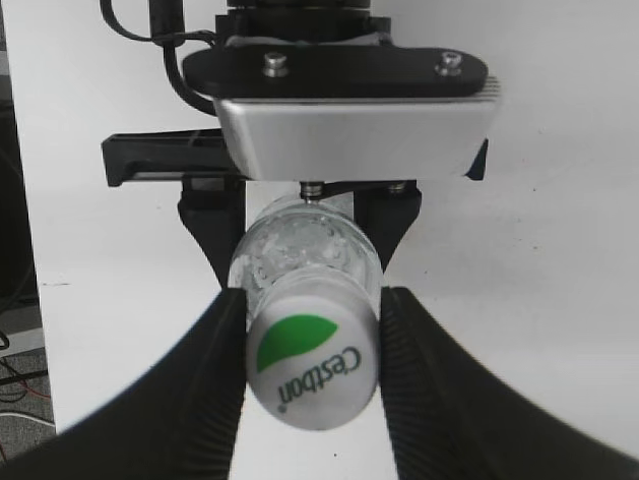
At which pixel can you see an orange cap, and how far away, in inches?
I don't see an orange cap.
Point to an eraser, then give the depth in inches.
I don't see any eraser in this image.
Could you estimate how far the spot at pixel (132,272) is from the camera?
About 12.2 inches.
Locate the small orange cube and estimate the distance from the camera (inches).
I can't answer that: there isn't a small orange cube in the photo.
